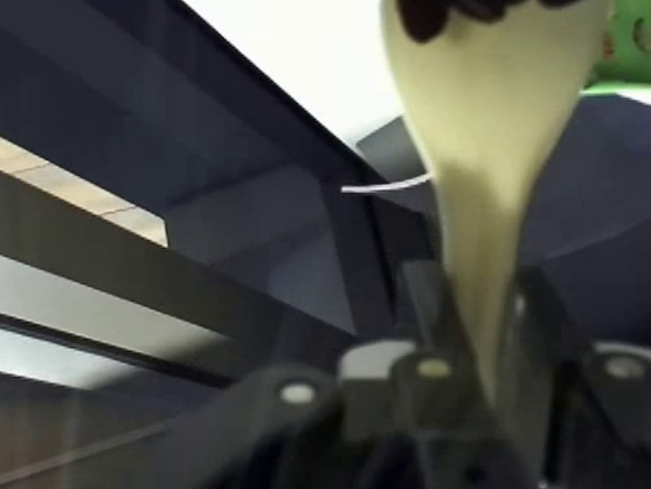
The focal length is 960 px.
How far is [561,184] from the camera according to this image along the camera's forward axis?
604 millimetres

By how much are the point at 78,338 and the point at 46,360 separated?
0.03m

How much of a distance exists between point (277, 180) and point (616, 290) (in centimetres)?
51.8

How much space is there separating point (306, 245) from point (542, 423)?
1045 millimetres

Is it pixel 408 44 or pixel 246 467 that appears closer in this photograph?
pixel 246 467

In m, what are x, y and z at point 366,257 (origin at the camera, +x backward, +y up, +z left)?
(-1.143, -0.016, -0.048)

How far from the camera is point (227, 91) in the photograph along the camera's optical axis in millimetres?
1053

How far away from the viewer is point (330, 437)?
119 mm

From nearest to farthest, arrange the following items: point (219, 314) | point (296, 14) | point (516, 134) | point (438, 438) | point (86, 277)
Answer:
1. point (438, 438)
2. point (516, 134)
3. point (296, 14)
4. point (86, 277)
5. point (219, 314)

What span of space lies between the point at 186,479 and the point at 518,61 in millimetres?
84

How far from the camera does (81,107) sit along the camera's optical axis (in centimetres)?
103.9

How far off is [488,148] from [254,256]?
1.13 metres

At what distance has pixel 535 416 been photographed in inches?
5.73

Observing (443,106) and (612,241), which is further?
(612,241)

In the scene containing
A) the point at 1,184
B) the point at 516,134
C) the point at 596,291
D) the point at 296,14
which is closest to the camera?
the point at 516,134

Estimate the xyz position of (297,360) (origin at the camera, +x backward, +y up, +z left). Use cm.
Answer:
(-66.2, -8.0, 2.0)

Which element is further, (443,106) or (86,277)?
(86,277)

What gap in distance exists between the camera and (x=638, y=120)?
1.760 feet

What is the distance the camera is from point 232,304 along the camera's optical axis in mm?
591

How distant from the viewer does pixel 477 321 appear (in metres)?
0.16

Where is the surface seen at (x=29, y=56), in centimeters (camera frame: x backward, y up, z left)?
(-93.4, 18.5, 29.3)

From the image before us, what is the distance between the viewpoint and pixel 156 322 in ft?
1.76

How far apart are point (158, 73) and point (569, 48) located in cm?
88.7
